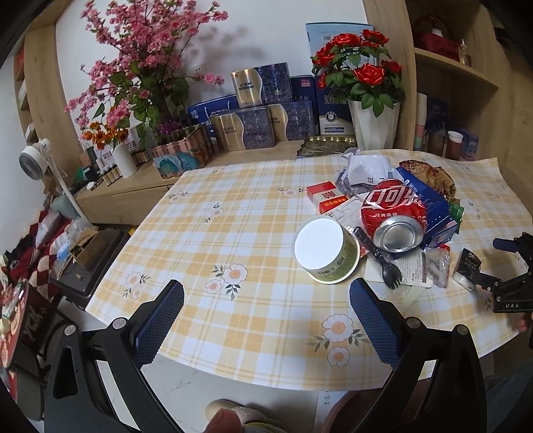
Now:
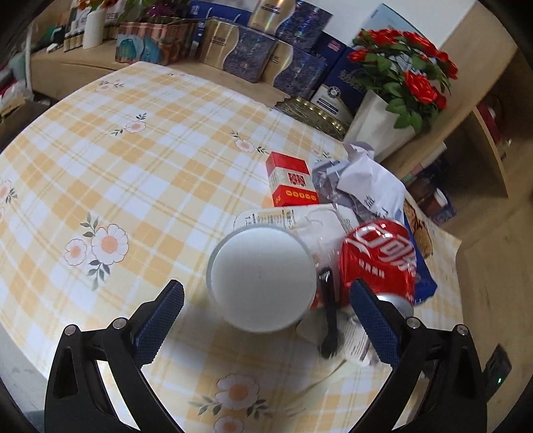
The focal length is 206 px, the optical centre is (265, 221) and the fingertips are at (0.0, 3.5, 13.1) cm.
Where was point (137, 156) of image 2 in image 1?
[228, 227]
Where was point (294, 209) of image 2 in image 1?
[332, 210]
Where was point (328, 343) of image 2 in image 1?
[387, 276]
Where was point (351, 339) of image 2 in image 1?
[407, 269]
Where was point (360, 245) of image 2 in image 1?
[372, 206]
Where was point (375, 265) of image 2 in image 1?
[388, 212]
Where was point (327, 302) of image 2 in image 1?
[370, 249]
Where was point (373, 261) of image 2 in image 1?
[386, 210]
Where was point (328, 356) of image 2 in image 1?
[394, 286]
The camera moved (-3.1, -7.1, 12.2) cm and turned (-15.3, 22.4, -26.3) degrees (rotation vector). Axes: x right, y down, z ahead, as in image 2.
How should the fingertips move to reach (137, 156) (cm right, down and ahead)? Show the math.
Same point in image 1: (228, 227)
Lens distortion: too large to triangulate
Estimated depth: about 20.1 cm
Right of the camera: about -15.2 cm
Down from the camera: about -7.7 cm
Offset = (right, down, depth) - fingertips = (-15.2, -7.7, 20.1) - (0.0, 3.5, 13.1) = (-15.2, -11.2, 7.0) cm
Is that point where the fingertips would close? no
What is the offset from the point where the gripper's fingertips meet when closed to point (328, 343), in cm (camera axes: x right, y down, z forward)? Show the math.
Same point in image 1: (387, 276)
Lens distortion: noticeable, but triangulation still works here
Corrected for the turn = (387, 276) rotated by (15.3, -22.4, 26.3) degrees = (275, 242)
Shift in y = 242 - 343 = -101 px
Pixels from centre = 242 - 221 = 21 px
Depth = (focal length * move down - pixels from centre * move ahead) / shift = (206 * (-7.1) - 21 * 12.2) / (-101) = (-1462.6 - 256.2) / (-101) = -1718.8 / (-101) = 17.0 cm
Right of the camera: about 6.3 cm
Down from the camera: about 12.1 cm
Offset = (right, down, depth) - fingertips = (6.3, 12.1, 17.0) - (0.0, 3.5, 13.1) = (6.3, 8.6, 3.9) cm
Is that point where the fingertips would close? no
